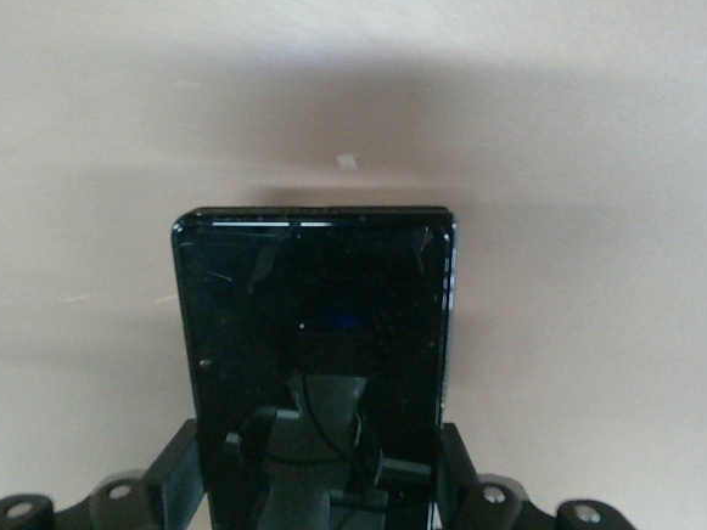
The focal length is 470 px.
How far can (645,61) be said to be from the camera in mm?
147

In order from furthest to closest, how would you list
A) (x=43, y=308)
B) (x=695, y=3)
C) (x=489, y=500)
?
(x=43, y=308) > (x=695, y=3) > (x=489, y=500)

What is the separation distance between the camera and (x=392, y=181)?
16.5 centimetres

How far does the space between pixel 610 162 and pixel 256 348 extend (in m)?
0.13

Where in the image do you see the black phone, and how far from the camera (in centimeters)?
(315, 305), 11.9 centimeters

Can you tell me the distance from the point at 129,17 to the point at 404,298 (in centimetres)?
12.2

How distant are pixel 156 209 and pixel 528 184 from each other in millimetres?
134

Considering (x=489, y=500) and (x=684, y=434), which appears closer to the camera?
(x=489, y=500)

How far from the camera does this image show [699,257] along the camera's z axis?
0.17 m

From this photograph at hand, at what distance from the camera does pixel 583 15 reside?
143 mm

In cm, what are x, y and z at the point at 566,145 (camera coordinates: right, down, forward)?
(7.2, -4.1, 15.8)

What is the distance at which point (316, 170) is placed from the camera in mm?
165

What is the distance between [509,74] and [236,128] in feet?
0.30

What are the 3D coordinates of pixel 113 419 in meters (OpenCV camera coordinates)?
(-0.109, 0.071, 0.213)

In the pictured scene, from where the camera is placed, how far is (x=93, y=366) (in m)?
0.20

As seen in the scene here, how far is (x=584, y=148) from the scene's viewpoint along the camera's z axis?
0.521 feet

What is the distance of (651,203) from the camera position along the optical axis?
166 millimetres

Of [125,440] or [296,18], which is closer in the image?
[296,18]
